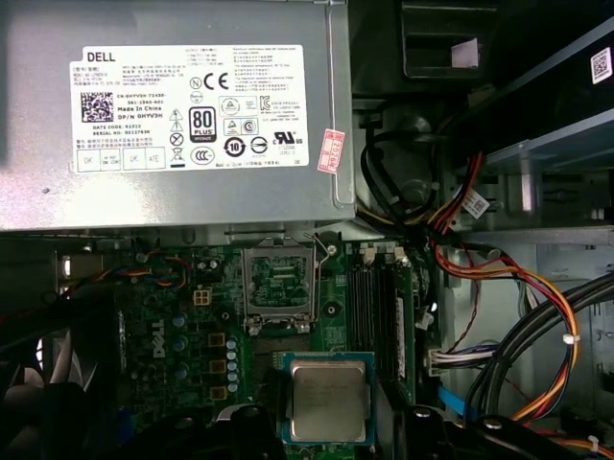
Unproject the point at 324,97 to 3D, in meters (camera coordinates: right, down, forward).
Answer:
(0.006, -0.048, 0.132)

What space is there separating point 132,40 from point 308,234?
6.69 inches

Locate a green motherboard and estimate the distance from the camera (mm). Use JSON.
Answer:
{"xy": [174, 317], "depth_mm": 261}

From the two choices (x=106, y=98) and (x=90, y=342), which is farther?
(x=90, y=342)

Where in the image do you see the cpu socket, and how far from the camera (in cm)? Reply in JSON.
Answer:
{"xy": [280, 288], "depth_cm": 26.9}

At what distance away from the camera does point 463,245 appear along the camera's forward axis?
0.267 meters

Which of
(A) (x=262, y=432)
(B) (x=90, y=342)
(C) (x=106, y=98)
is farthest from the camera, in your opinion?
(B) (x=90, y=342)

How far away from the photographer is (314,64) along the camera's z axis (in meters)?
0.131

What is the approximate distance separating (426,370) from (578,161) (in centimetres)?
16.8

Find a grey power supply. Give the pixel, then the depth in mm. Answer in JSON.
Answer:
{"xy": [38, 126], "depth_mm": 122}

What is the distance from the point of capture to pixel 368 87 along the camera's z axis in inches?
9.62

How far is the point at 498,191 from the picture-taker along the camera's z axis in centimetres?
29.2

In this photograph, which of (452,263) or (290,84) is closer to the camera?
(290,84)

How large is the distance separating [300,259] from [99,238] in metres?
0.136

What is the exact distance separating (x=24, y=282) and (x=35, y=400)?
63mm

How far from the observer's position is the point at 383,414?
0.123m

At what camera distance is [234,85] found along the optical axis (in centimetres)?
12.9

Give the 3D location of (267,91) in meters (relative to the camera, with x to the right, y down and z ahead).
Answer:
(-0.014, -0.049, 0.130)

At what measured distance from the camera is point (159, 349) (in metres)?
0.261

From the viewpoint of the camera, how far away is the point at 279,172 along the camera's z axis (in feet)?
0.425
